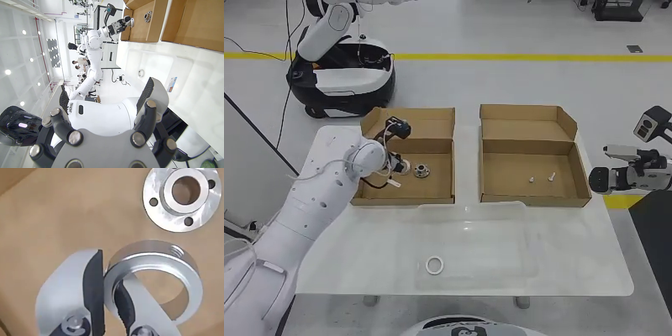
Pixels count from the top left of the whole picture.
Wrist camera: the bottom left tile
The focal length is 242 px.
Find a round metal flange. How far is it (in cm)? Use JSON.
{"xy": [160, 183], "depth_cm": 17.4}
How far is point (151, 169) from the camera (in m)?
0.17
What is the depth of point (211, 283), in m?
0.19
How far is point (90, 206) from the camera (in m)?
0.19
